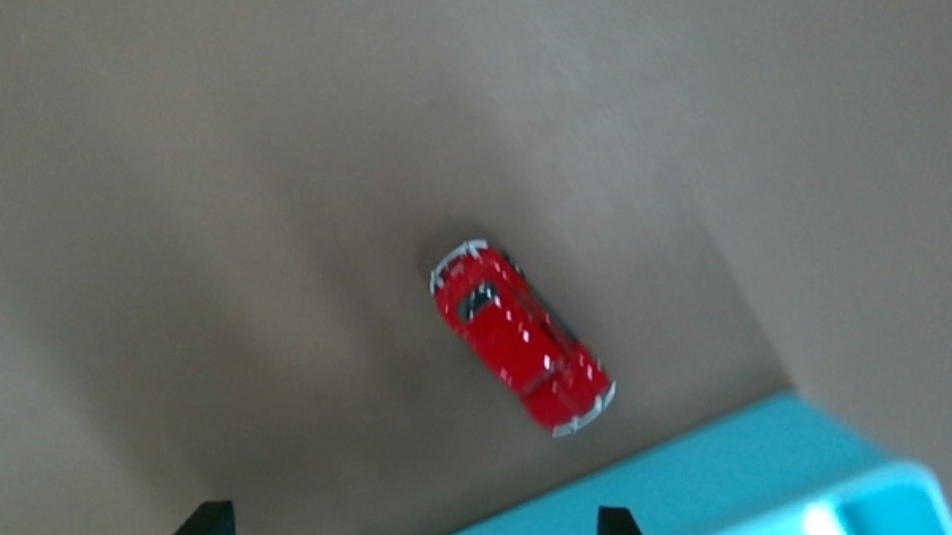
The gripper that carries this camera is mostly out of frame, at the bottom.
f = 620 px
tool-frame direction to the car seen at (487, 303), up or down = up
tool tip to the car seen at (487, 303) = 15.3 centimetres
